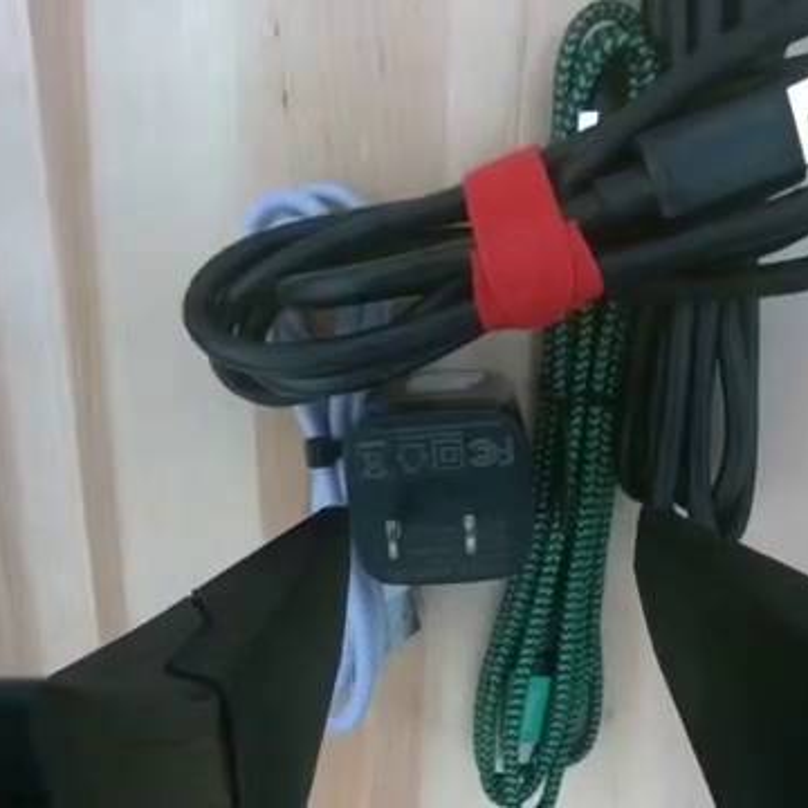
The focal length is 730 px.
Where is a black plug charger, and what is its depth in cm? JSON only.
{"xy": [436, 485], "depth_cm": 12.1}
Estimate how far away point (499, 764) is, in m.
0.166
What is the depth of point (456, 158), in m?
0.149
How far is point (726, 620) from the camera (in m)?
0.081
